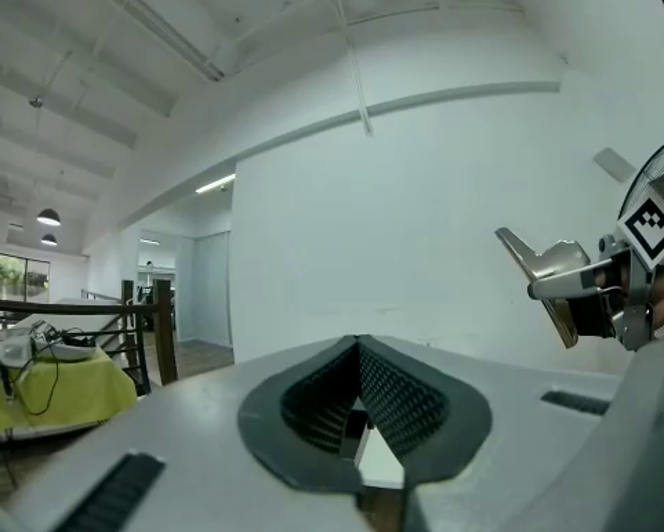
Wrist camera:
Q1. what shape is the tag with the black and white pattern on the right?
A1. square, tilted like a diamond

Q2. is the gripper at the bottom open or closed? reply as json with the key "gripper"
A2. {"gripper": "open"}

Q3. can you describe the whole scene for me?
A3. it's a wide, fisheye-style view of a bright indoor space with big white walls and a high white ceiling with exposed beams. a grey gripper with dark textured fingers fills the bottom, and a metallic device with a black and white tag sticks in from the right. on the left there's a railing, a table with a yellow-green cover and some equipment on it, and a doorway into another area.

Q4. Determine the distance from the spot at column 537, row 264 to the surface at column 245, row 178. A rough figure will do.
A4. Roughly 163 centimeters.

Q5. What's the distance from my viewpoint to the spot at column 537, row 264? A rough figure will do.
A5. Roughly 20 centimeters.

